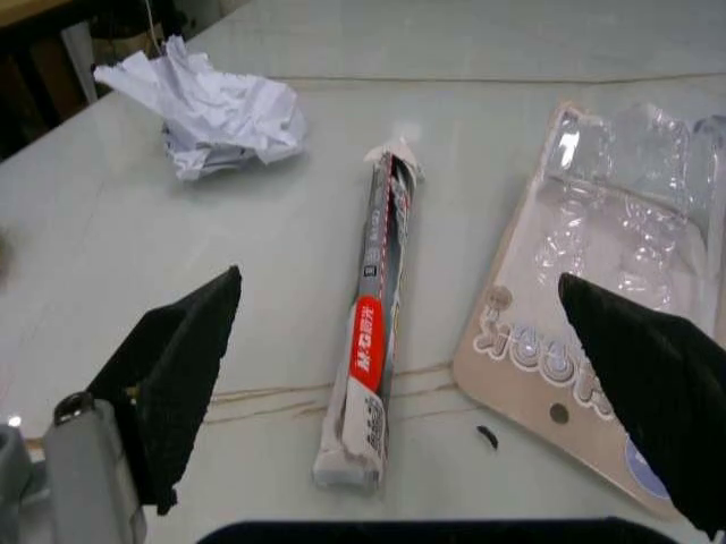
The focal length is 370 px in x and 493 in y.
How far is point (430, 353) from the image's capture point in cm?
20.4

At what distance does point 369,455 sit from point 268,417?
6.0cm

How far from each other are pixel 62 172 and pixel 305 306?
11.56 inches

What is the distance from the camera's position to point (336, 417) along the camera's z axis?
16.7 centimetres

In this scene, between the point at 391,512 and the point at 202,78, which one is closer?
the point at 391,512

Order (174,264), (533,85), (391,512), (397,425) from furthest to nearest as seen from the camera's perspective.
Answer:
(533,85), (174,264), (397,425), (391,512)

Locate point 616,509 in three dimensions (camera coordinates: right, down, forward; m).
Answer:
(0.103, 0.072, 0.148)

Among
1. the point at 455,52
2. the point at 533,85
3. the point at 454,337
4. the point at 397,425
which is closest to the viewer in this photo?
the point at 397,425

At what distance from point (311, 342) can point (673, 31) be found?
1.853 feet

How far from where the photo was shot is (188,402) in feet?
0.276

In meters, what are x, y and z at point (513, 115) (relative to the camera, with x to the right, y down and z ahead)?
(0.149, -0.117, 0.361)

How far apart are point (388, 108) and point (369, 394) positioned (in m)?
0.284

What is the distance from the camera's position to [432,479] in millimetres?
163

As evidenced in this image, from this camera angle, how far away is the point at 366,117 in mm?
379

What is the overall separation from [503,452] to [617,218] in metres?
0.149

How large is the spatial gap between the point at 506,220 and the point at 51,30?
4.329 feet

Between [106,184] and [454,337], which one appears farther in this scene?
[106,184]

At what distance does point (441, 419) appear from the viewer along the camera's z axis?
0.590 ft

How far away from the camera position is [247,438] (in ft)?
0.592

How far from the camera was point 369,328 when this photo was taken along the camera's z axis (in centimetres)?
18.0

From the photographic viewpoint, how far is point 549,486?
15.8cm

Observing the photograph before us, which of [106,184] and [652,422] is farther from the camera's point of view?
[106,184]

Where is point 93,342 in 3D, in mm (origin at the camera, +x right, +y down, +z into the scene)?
(-165, 32, 223)
